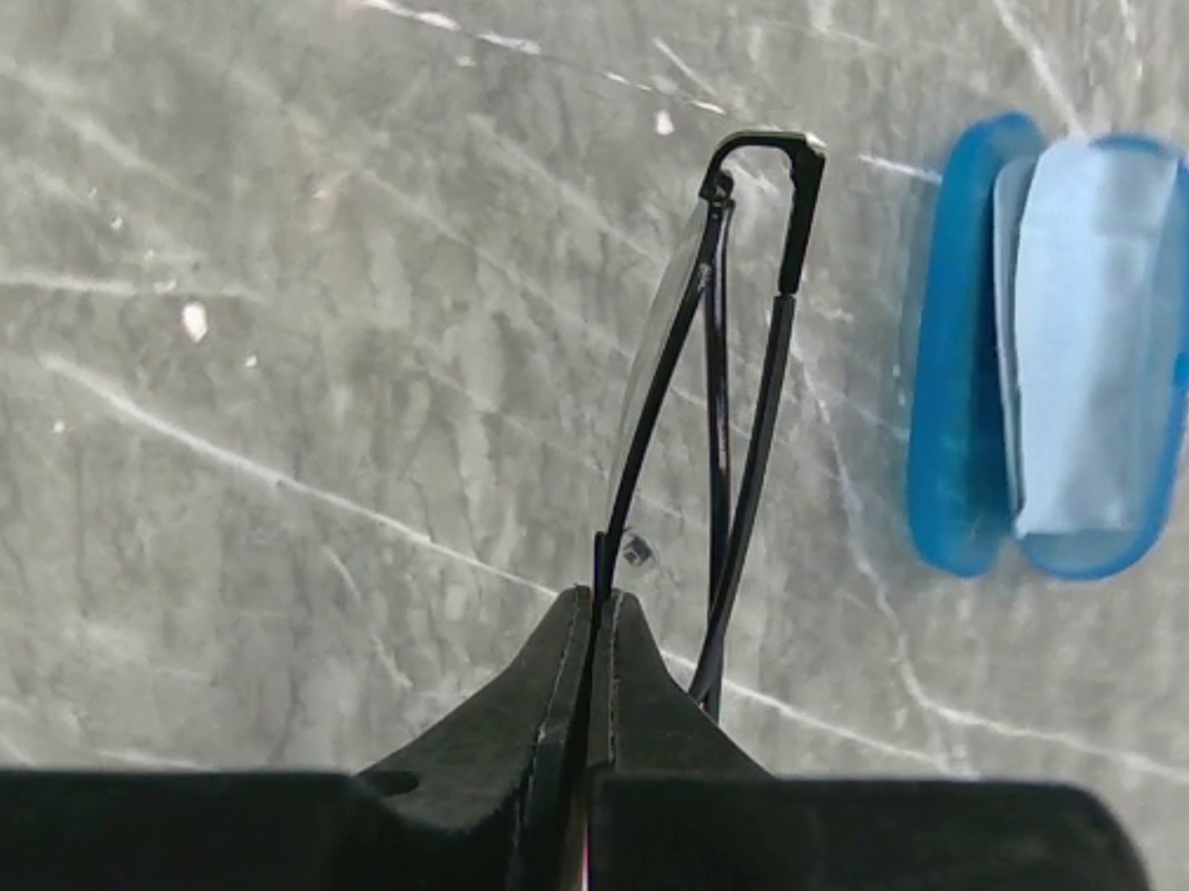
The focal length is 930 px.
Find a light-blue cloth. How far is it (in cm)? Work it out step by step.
Pixel: (1075, 337)
Edges: (1060, 535), (1093, 144)
Apparent span = √((1093 − 1060)² + (535 − 144)²) = 392 px
Physical span ≈ 14.5 cm
Distance from the camera = focal length × physical span ÷ apparent span = 930 × 14.5 ÷ 392 = 34.4 cm
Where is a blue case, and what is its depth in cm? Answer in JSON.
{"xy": [959, 513], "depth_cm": 34.5}
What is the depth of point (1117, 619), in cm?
41.4
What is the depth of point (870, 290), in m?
0.319
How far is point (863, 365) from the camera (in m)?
0.321
